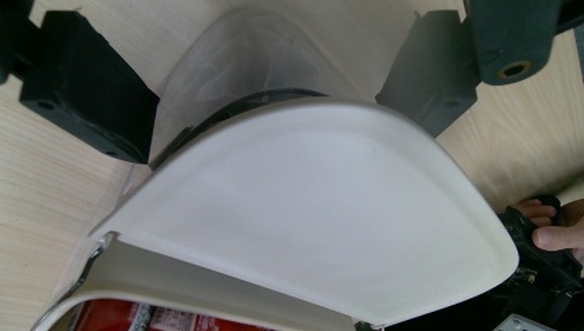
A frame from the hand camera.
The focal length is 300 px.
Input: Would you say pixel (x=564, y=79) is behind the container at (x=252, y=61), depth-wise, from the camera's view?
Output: yes
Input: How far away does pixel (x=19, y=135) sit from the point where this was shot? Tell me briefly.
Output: The estimated depth of pixel (x=19, y=135) from the camera is 19.4 cm.
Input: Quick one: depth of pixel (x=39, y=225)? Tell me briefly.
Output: Pixel (x=39, y=225) is at a depth of 24.6 cm.
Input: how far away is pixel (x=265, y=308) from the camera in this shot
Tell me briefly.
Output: Looking through the camera, pixel (x=265, y=308) is about 11.2 cm away.
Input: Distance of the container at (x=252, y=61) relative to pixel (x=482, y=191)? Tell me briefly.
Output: The 3D distance between pixel (x=482, y=191) and the container at (x=252, y=61) comes to 30.9 cm.
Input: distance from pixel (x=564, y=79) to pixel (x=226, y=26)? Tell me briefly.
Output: Straight-line distance, pixel (x=564, y=79) to pixel (x=226, y=26): 26.4 cm.
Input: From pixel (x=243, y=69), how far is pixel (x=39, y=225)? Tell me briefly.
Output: The 3D distance between pixel (x=243, y=69) and pixel (x=39, y=225) comes to 25.2 cm.
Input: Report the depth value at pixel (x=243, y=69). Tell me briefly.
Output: In camera coordinates, pixel (x=243, y=69) has a depth of 10.6 cm.
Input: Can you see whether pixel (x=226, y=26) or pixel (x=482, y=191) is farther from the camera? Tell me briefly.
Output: Comparing how far pixel (x=226, y=26) and pixel (x=482, y=191) are from the camera, the farther is pixel (x=482, y=191).
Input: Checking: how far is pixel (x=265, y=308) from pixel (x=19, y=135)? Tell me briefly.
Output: Straight-line distance, pixel (x=265, y=308) to pixel (x=19, y=135): 20.0 cm.
